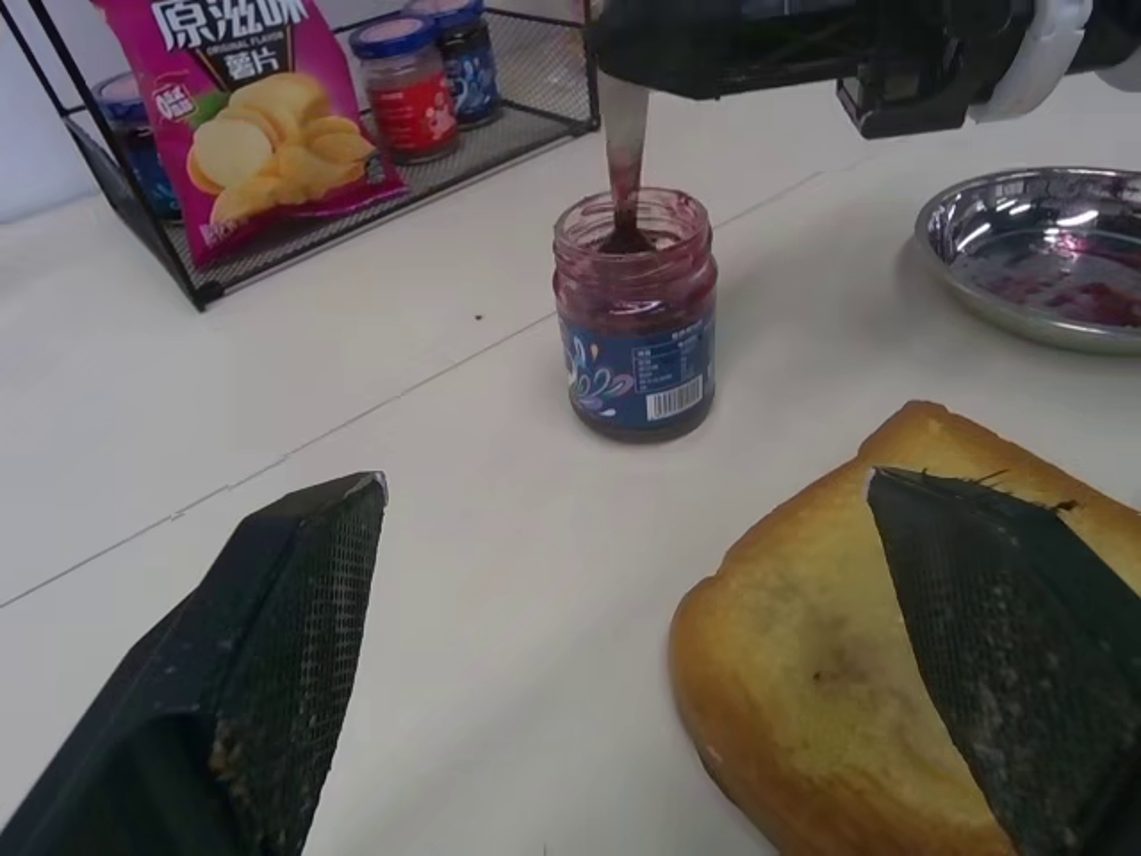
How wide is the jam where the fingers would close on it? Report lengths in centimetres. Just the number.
5.4
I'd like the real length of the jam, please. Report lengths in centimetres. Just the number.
8.6
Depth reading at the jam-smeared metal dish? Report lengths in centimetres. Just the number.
33.5
